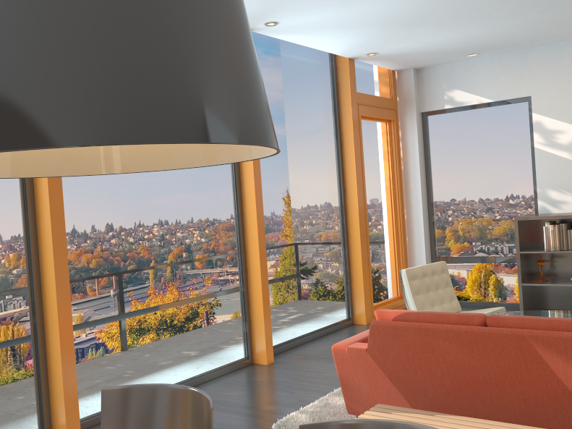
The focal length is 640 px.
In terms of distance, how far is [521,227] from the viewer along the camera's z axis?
739cm

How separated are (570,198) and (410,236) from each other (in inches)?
79.3

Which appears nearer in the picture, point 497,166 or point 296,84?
point 296,84

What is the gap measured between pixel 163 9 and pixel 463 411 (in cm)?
323

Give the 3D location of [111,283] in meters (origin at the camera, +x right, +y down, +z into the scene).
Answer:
(-1.32, 0.52, 4.81)

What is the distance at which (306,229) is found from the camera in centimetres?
702

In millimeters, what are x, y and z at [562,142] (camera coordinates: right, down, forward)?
(3228, -846, 7630)

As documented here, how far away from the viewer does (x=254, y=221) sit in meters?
6.01

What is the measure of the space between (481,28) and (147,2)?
648cm

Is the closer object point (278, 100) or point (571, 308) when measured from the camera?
point (278, 100)

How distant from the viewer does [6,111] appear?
72cm

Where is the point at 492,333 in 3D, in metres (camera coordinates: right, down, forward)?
(1.05, 0.61, 3.31)

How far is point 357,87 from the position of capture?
7.93 m

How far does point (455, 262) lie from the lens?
850 centimetres

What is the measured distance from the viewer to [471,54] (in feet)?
25.8

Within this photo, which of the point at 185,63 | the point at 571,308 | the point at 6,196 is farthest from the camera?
the point at 571,308

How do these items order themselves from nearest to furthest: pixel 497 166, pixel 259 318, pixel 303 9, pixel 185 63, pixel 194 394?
pixel 185 63
pixel 194 394
pixel 303 9
pixel 259 318
pixel 497 166

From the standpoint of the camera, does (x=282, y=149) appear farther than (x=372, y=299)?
No

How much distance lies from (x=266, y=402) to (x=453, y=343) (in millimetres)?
1934

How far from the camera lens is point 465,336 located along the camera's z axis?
134 inches

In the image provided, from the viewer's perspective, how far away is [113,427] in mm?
2036

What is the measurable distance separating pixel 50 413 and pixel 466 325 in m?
2.80

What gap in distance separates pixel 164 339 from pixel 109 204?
1224 mm
